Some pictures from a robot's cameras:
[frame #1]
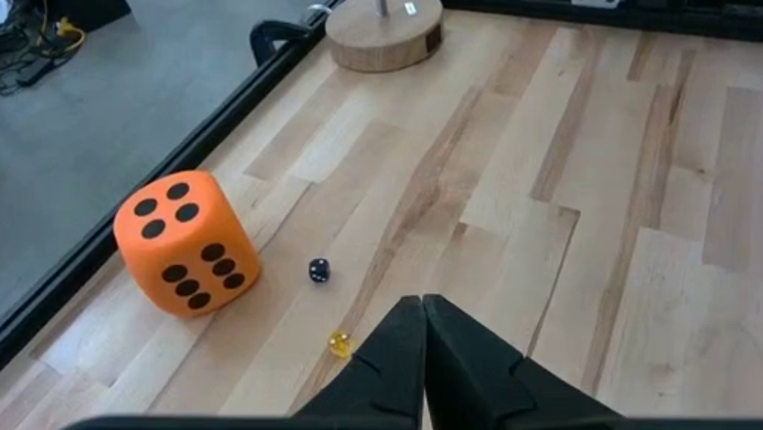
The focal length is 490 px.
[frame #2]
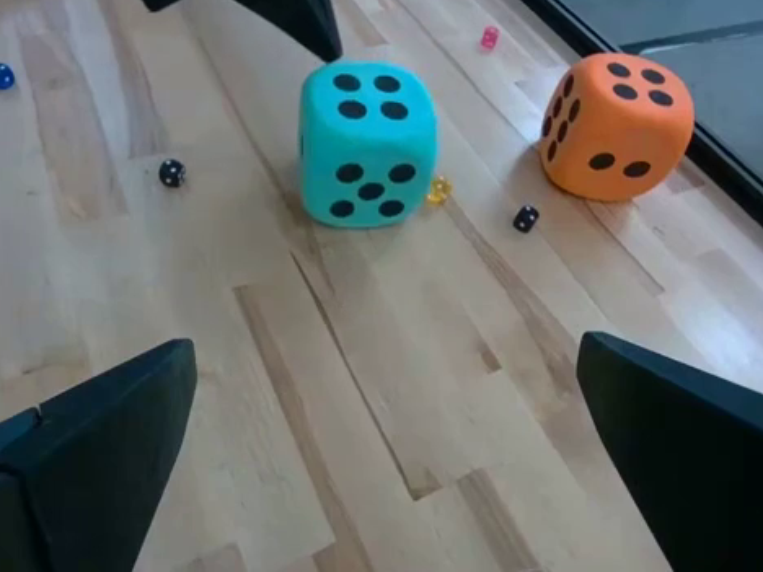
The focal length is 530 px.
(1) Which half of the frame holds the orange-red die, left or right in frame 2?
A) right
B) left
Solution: A) right
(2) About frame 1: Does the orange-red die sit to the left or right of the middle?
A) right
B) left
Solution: B) left
